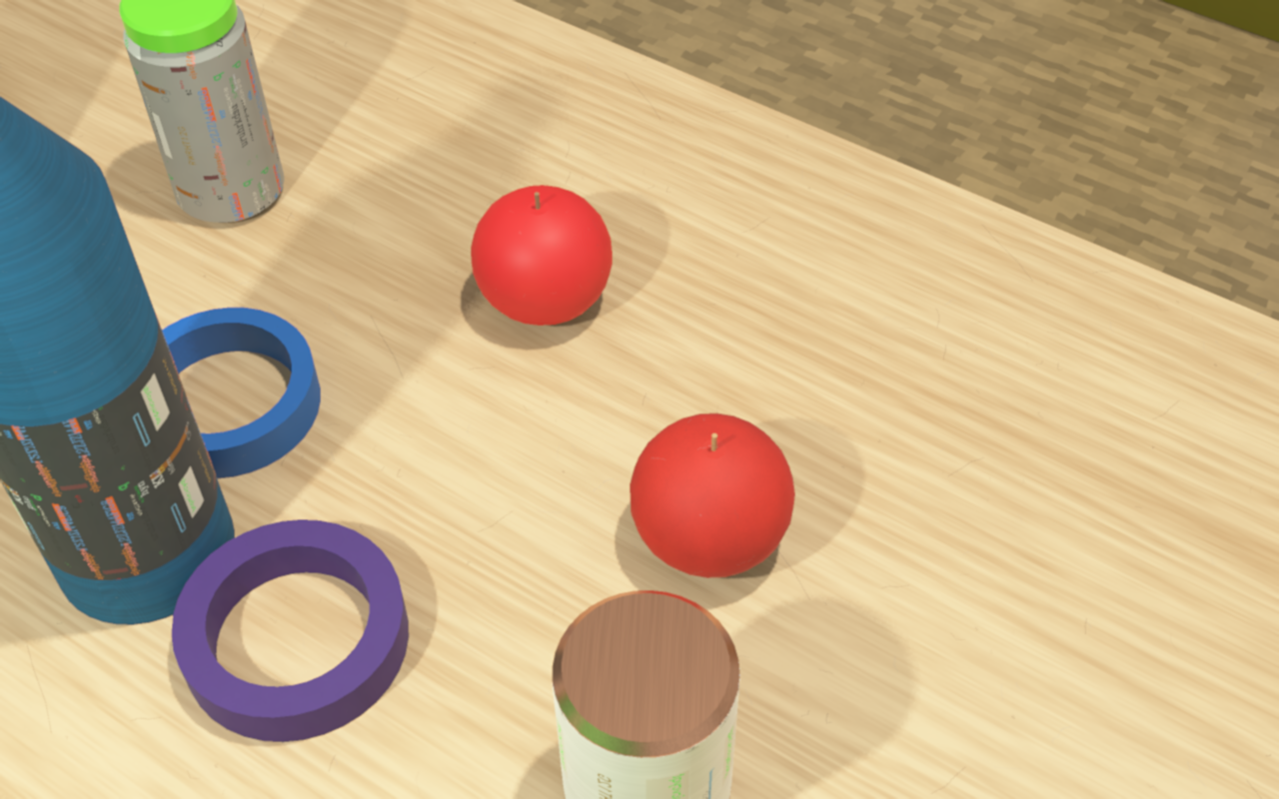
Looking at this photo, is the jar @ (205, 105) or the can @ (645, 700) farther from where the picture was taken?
jar

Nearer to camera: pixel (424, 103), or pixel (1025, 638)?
pixel (1025, 638)

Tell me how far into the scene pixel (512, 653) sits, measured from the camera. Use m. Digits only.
0.740

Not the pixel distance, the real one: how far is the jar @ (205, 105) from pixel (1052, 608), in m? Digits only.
0.518

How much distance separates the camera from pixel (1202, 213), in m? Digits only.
2.059

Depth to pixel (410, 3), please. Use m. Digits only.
1.058

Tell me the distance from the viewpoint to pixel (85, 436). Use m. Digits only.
0.645

